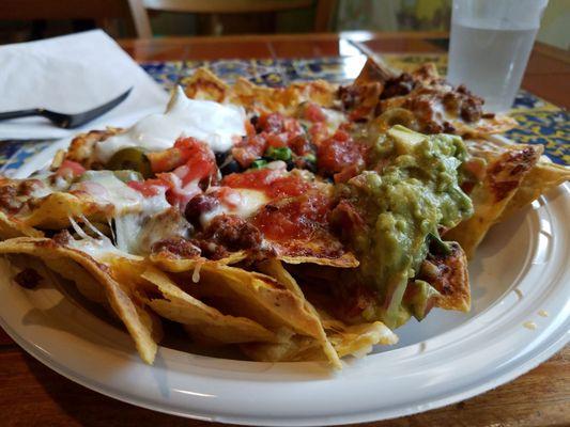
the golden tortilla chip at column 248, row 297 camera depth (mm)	295
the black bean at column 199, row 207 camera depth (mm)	328
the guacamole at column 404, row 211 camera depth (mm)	317
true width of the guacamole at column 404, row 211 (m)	0.049
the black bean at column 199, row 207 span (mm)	15
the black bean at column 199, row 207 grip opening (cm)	0.8
